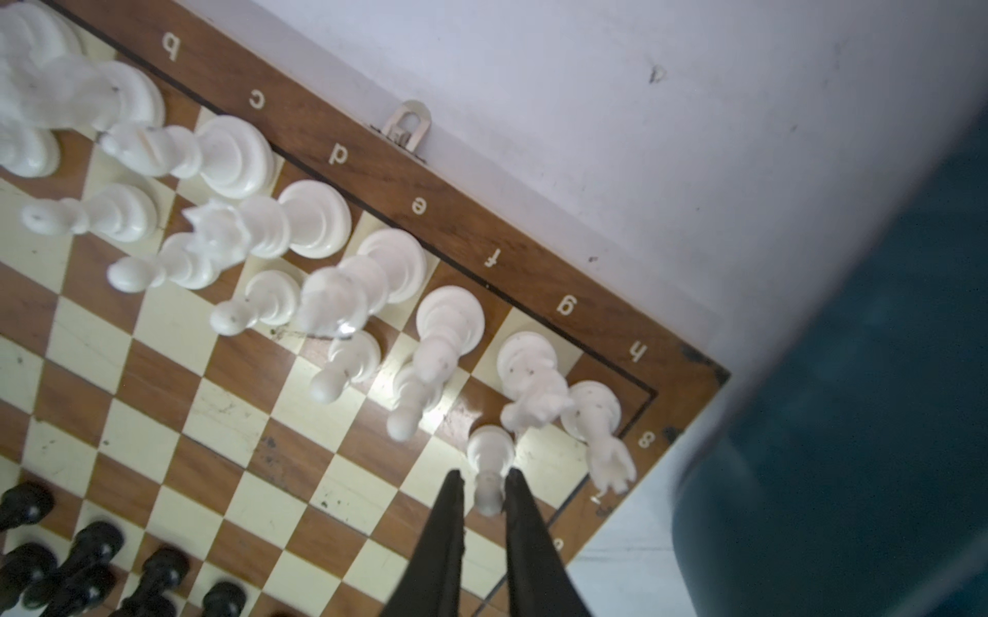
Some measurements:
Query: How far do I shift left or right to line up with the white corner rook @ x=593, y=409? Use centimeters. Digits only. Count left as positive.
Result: -3.3
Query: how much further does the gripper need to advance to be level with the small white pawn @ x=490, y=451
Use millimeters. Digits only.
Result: 10
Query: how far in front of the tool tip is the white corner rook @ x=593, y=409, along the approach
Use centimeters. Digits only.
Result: 1.2
